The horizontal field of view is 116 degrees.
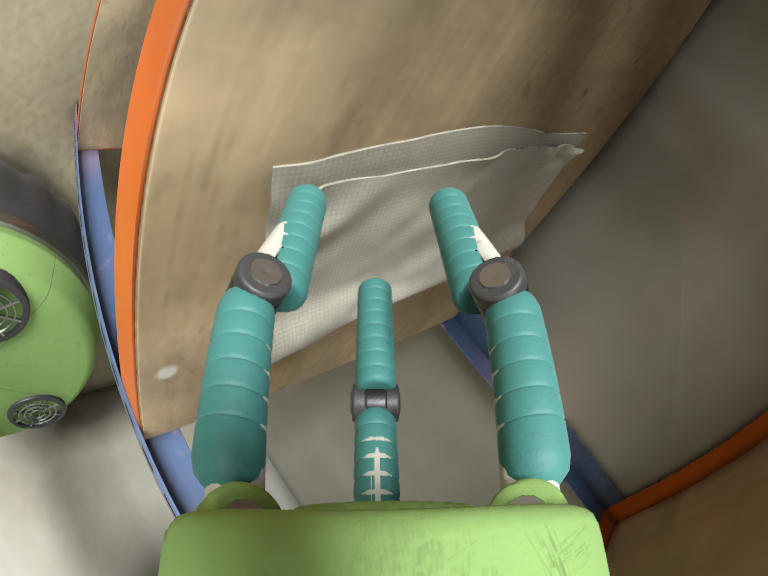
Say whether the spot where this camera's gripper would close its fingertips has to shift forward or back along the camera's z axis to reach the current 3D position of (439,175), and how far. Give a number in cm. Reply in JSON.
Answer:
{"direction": "forward", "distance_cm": 7.7}

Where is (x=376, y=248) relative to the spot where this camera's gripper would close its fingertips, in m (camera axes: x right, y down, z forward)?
(-0.002, -0.012, 0.099)

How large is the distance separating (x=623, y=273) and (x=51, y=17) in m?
0.825

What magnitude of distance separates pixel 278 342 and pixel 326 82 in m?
0.156

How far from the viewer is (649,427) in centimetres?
38.4

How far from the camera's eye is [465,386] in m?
0.572

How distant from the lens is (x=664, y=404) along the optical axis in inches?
14.51

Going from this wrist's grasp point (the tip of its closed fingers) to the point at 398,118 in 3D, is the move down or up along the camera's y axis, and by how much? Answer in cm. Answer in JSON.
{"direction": "up", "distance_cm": 6.1}

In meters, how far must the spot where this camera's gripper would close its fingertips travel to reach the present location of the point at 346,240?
0.076

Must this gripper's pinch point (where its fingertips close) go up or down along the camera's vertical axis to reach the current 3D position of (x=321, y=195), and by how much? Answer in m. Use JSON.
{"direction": "up", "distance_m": 0.019}

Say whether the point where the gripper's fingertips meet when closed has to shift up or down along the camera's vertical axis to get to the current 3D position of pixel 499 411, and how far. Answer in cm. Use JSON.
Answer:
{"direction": "down", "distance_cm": 3.6}

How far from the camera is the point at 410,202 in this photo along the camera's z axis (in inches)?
8.32

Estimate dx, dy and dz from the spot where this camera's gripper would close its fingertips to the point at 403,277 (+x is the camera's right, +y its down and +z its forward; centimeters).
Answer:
(1.7, 0.4, 15.7)

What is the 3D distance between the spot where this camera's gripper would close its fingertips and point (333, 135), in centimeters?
5.1

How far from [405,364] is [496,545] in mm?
627

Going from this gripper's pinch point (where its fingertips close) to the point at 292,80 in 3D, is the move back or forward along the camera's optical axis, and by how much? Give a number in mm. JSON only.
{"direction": "back", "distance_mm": 22}

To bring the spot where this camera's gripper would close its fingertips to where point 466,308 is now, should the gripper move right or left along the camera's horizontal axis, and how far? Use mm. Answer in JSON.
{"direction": "right", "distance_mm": 24}

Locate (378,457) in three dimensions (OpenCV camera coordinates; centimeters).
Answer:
(-0.2, 5.0, 10.5)

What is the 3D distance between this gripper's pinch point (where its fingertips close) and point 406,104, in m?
0.070

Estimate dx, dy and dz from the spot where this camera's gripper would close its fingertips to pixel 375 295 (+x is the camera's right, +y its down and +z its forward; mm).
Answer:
(-1, 15, 16)
